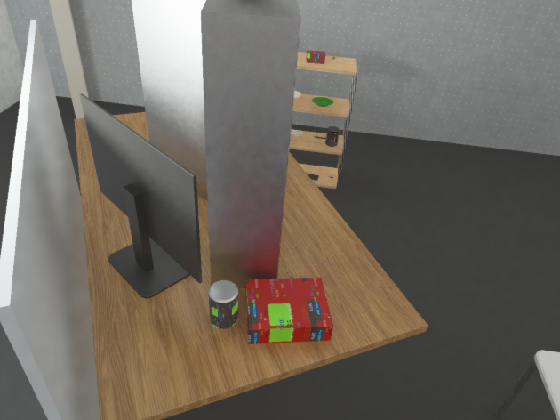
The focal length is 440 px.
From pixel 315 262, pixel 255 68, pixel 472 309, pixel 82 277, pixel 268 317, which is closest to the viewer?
pixel 255 68

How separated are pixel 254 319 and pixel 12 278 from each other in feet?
1.877

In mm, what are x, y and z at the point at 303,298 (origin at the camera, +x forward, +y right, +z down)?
(1163, 62, 233)

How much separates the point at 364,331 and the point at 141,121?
4.632 feet

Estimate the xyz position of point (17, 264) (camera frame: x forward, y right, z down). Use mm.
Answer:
(717, -427, 89)

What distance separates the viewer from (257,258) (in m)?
1.186

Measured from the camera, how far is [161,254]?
4.352 ft

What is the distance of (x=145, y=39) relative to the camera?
137.9 centimetres

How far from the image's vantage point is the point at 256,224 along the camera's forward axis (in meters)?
1.115

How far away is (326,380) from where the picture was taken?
207.0 centimetres

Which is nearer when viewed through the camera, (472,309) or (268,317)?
(268,317)

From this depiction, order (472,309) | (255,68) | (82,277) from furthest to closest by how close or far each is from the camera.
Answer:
(472,309)
(82,277)
(255,68)

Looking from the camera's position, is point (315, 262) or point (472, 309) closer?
point (315, 262)

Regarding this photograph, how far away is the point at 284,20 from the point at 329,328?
0.718m

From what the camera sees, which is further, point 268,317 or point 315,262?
point 315,262

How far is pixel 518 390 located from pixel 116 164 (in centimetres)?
179.8

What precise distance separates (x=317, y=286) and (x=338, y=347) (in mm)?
167

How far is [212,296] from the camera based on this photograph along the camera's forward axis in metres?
1.082

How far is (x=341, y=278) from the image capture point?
4.303 ft

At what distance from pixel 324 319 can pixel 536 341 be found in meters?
1.792

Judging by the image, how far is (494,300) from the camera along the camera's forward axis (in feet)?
8.359

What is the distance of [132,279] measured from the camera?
4.067ft

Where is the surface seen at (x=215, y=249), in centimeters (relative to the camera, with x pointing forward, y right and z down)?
(116.2, -17.0, 10.5)
